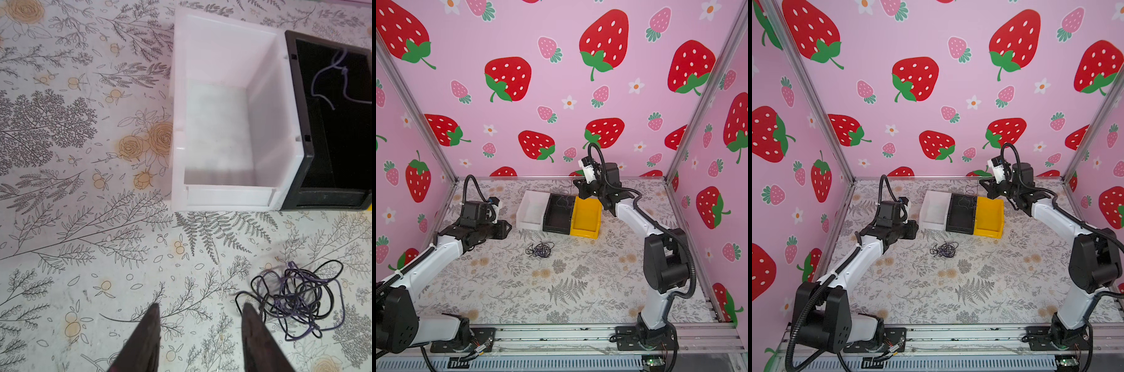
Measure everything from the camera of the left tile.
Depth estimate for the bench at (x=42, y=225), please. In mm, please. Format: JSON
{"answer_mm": 213}
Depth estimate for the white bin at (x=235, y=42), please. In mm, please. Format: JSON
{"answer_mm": 231}
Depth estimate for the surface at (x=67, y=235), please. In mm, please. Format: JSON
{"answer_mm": 213}
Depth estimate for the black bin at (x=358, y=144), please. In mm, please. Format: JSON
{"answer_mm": 234}
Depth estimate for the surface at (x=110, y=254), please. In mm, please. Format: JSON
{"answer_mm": 213}
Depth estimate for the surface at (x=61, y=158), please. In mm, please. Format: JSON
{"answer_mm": 231}
